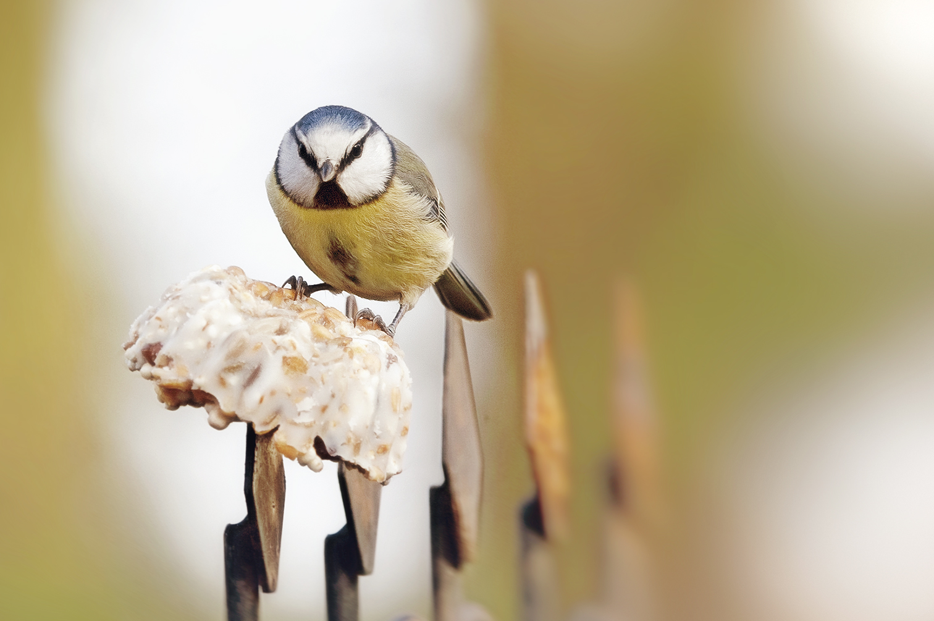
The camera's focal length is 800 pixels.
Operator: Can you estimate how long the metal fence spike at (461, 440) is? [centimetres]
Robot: 8.4cm
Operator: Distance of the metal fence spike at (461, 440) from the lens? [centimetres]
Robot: 27.2cm
